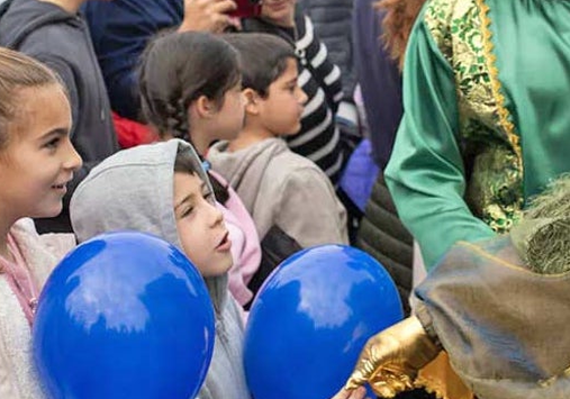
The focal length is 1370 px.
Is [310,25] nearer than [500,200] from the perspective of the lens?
No

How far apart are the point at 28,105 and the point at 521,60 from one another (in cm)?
105

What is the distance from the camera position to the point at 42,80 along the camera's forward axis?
102 inches

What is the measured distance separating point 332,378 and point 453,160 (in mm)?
591

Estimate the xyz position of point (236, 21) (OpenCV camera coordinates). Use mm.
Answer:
(-161, -589, 4550)

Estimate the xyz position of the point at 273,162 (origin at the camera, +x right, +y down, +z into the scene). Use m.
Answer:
(-0.03, -0.11, 3.93)

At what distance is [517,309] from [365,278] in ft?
1.53

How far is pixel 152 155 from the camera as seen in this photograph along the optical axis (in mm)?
2857

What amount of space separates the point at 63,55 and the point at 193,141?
48 cm

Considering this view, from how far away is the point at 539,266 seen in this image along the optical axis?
2.37m

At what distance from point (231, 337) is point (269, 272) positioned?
2.99 ft

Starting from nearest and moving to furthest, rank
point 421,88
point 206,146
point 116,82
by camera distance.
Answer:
point 421,88
point 206,146
point 116,82

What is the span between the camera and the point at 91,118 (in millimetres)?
3899

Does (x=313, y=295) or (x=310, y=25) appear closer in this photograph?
(x=313, y=295)

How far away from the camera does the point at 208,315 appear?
2502 mm

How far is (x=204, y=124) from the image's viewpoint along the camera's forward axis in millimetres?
3666

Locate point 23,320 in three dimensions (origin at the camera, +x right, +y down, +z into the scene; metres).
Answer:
(-0.46, 0.21, 2.49)

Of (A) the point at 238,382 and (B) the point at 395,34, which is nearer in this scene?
(A) the point at 238,382

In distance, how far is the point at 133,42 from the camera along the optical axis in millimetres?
4749

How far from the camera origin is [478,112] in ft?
9.76

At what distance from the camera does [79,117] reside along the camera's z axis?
3869 millimetres

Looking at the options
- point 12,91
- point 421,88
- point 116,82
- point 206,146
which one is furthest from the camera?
point 116,82

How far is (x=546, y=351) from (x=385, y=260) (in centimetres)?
178
